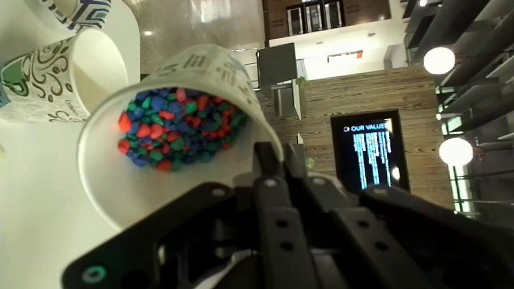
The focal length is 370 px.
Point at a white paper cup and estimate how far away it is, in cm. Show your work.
Location: (48, 86)
Endpoints: (41, 48), (71, 121)
Apparent size = √((71 - 41)² + (121 - 48)²) = 79 px
Real size ≈ 6.7 cm
Distance from the camera = focal length × real size / apparent size = 370 × 6.7 / 79 = 31.4 cm
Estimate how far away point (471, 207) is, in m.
4.713
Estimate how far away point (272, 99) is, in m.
5.192
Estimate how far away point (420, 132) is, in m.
4.913
